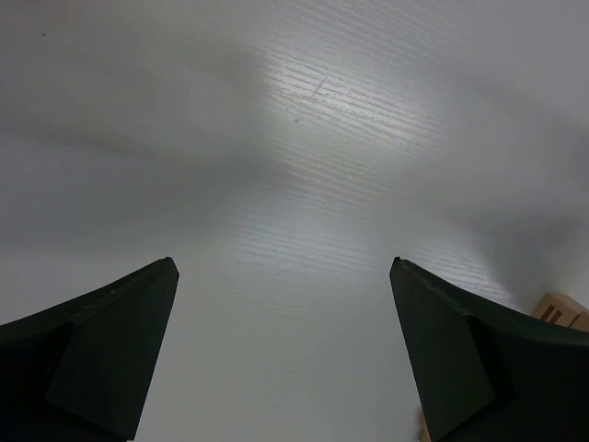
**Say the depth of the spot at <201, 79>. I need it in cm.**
17 cm.

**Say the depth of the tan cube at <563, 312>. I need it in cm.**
31 cm.

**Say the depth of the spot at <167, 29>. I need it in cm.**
16 cm.

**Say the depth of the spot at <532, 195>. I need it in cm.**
26 cm.

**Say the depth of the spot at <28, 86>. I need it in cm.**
16 cm.

